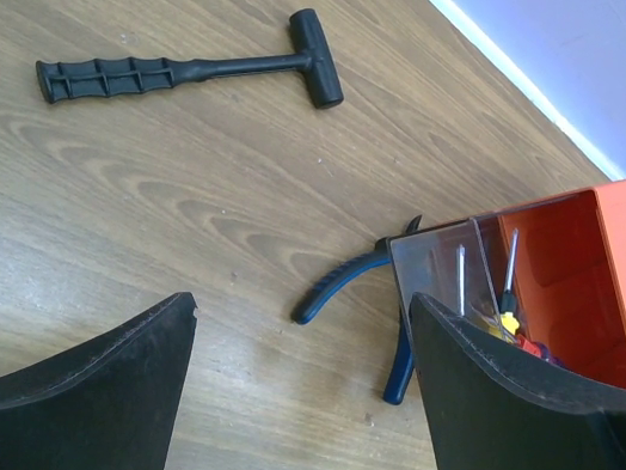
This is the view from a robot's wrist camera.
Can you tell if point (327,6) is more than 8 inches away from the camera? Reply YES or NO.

YES

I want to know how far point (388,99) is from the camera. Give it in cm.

41.5 centimetres

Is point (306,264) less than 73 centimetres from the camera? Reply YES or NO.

YES

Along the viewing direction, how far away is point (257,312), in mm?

313 millimetres

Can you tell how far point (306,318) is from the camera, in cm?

31.3 centimetres

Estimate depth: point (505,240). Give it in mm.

346 millimetres

